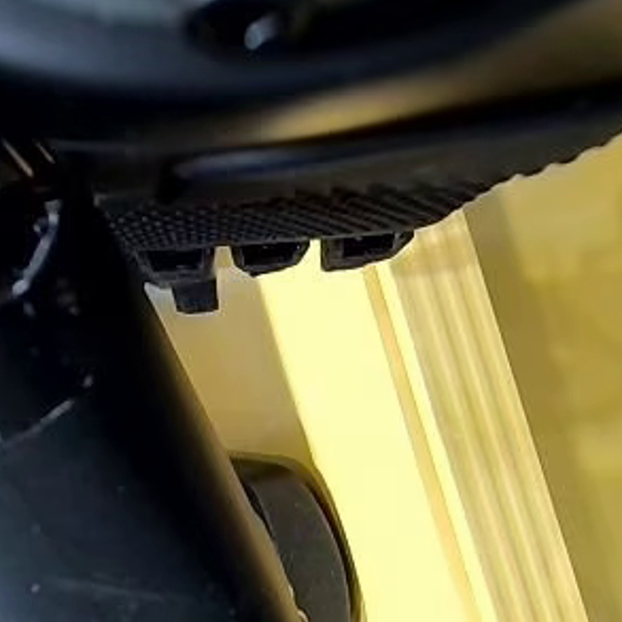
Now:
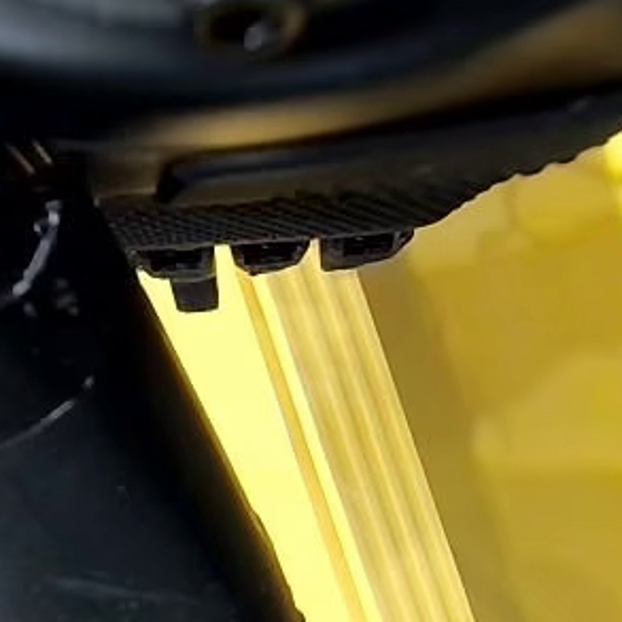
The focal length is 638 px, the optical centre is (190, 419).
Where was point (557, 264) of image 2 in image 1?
out of view
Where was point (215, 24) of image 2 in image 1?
on the gripper
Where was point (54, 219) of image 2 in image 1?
on the gripper
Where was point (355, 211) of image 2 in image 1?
on the gripper
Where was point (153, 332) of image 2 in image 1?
on the gripper
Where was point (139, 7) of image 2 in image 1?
on the gripper
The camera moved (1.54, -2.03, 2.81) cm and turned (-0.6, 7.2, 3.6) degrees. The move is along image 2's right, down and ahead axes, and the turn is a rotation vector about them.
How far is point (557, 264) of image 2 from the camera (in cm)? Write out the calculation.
Match in image 1: out of view, so can't triangulate
Depth ≈ 49.6 cm
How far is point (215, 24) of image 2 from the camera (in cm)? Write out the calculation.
Match in image 1: it moves with the camera, so can't triangulate
Depth ≈ 4.2 cm
